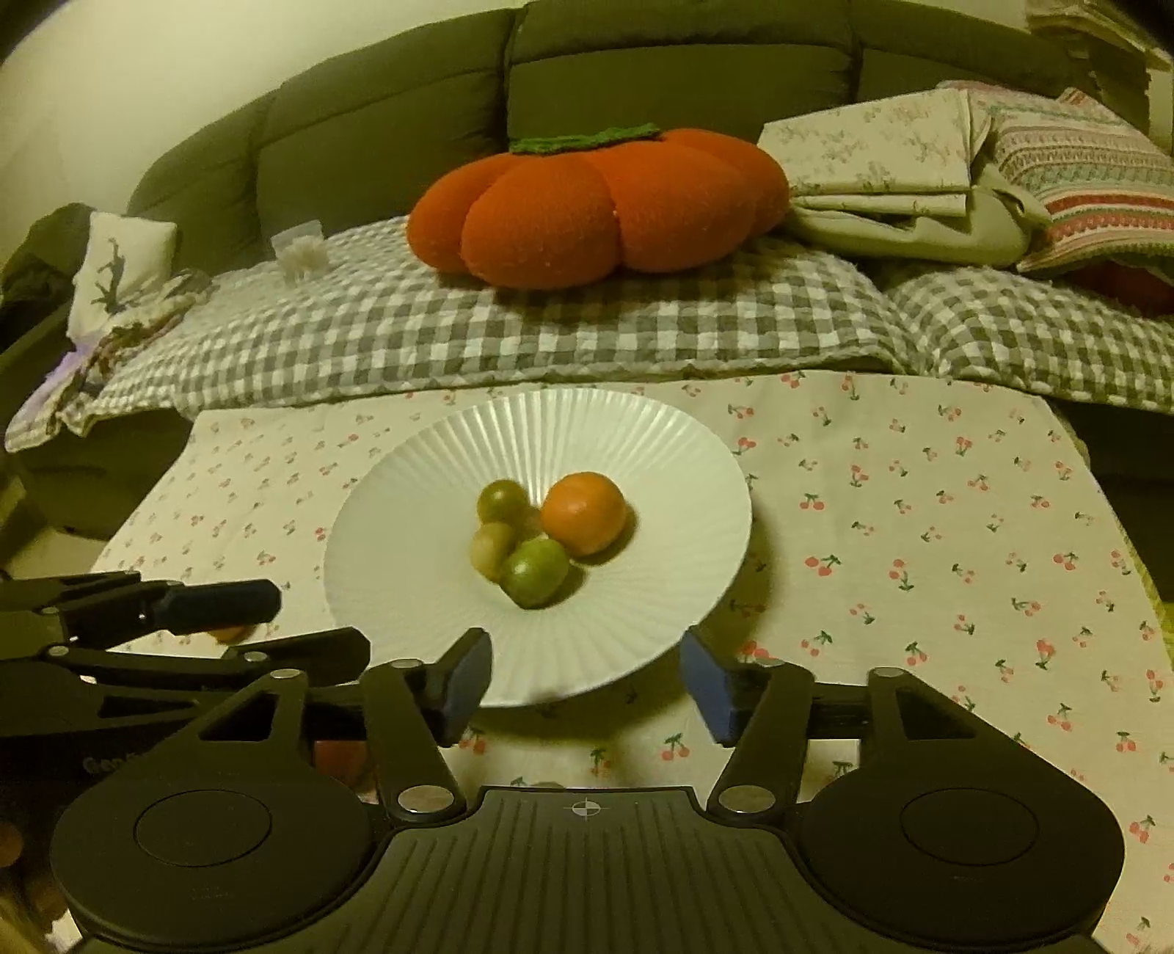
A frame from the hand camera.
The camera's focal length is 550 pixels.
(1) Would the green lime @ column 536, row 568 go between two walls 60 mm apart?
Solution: yes
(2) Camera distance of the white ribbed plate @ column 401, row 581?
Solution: 260 mm
